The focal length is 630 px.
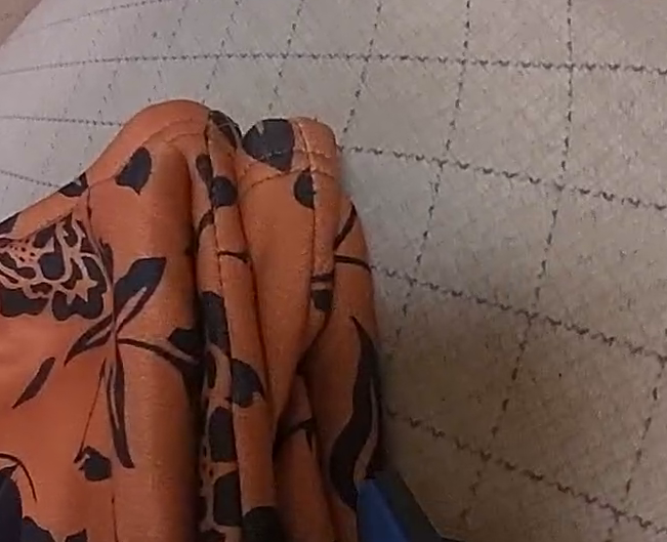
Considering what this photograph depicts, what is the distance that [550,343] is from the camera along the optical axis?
0.142 meters

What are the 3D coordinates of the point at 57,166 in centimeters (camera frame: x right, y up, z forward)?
(-13.3, 5.3, 28.4)

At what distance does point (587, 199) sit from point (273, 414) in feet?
0.303

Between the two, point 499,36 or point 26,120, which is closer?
point 499,36

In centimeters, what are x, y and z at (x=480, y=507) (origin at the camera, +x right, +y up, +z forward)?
(3.6, -5.3, 13.7)

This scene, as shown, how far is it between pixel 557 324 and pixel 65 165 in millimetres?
237

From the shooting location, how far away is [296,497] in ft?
0.427

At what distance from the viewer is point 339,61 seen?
0.207 metres

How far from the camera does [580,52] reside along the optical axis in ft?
0.518

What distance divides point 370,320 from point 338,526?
54 millimetres

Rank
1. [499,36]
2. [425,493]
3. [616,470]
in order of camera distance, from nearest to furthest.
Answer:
[616,470] → [425,493] → [499,36]

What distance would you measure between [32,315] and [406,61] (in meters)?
0.148

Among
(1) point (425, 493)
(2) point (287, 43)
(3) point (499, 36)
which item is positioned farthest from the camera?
(2) point (287, 43)

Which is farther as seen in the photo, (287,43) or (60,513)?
(287,43)

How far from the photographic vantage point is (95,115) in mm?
280

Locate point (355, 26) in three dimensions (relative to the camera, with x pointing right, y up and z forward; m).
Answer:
(0.011, 0.085, 0.208)

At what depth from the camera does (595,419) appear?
0.130 metres

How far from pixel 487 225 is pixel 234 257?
66 millimetres

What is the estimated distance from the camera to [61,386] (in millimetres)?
164

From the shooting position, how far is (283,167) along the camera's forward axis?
161 mm

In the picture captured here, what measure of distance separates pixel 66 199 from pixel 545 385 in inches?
6.19

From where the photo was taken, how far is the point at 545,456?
0.437 feet

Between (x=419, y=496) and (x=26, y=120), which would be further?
(x=26, y=120)
